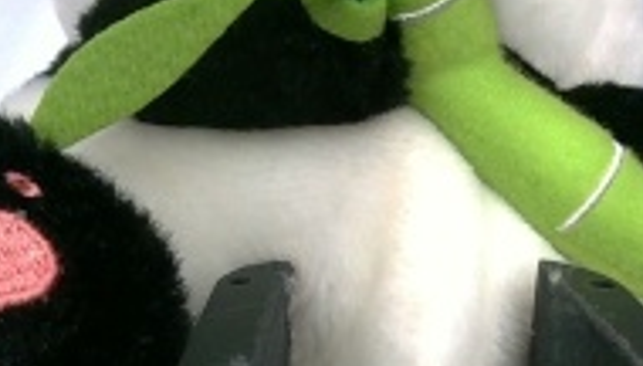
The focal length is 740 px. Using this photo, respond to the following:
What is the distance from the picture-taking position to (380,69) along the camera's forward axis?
0.384 feet

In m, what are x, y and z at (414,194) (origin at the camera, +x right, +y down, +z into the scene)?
(0.014, 0.002, 0.111)

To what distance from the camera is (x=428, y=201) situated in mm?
111

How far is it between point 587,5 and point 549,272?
0.067 meters

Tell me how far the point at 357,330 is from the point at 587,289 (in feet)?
0.108

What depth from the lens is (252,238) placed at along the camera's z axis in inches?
4.52

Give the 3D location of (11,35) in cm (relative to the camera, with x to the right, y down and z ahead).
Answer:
(-10.1, -4.7, 25.0)

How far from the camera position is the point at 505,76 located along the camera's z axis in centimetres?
11.8

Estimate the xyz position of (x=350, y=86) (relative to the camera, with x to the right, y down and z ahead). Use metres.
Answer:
(0.005, -0.015, 0.116)

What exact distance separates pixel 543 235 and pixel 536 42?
42mm

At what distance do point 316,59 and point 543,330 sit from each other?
0.054m

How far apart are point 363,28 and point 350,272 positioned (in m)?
0.037

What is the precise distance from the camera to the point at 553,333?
0.288 ft

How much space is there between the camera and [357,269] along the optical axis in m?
0.109

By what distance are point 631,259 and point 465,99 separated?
0.036m

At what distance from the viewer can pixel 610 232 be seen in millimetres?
111

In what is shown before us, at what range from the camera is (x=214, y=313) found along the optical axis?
83mm

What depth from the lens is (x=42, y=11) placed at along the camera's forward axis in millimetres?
255
